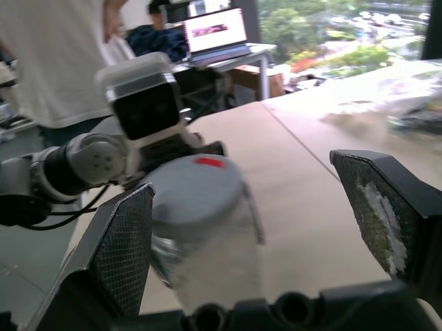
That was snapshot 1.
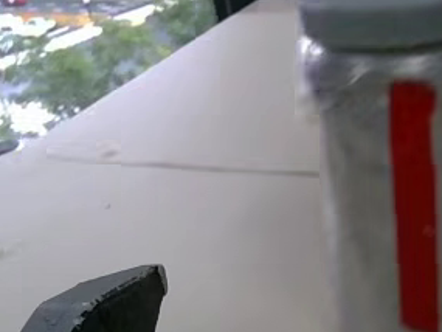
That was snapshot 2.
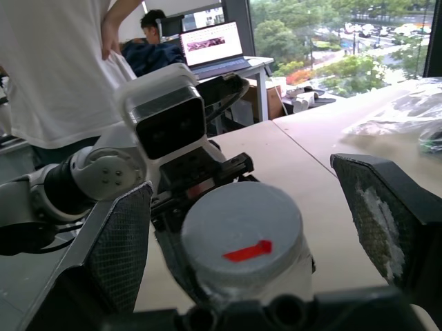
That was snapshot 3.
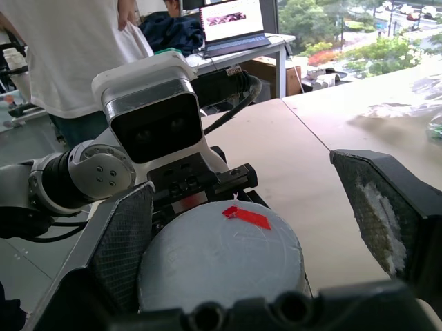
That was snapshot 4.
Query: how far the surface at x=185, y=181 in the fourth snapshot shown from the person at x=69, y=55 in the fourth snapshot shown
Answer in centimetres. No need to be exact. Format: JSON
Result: {"answer_cm": 103}
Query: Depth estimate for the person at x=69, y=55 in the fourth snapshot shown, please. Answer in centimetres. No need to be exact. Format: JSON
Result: {"answer_cm": 95}
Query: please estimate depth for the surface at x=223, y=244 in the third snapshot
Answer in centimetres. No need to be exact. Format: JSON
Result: {"answer_cm": 9}
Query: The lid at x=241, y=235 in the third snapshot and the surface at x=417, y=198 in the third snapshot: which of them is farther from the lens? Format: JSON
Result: {"answer": "lid at x=241, y=235 in the third snapshot"}
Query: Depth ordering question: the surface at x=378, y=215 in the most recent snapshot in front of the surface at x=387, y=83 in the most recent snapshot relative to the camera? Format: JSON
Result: {"answer": true}
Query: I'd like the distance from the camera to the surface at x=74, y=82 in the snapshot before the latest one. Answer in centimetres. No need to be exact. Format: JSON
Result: {"answer_cm": 89}
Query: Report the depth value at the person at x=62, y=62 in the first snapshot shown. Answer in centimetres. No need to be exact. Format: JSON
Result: {"answer_cm": 94}
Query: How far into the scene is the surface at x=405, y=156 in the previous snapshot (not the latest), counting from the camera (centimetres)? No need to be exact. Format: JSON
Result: {"answer_cm": 42}
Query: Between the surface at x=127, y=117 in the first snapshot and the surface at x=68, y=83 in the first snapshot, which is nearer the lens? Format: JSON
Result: {"answer": "surface at x=127, y=117 in the first snapshot"}
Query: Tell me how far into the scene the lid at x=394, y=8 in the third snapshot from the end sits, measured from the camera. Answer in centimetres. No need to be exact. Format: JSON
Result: {"answer_cm": 13}
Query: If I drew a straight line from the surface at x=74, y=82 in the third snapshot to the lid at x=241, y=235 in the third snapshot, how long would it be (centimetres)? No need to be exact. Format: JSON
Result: {"answer_cm": 98}
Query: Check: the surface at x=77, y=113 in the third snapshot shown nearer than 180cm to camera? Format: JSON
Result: {"answer": true}
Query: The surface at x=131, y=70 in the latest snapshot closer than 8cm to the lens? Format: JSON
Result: {"answer": false}
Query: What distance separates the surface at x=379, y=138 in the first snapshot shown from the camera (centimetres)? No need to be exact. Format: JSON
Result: {"answer_cm": 44}
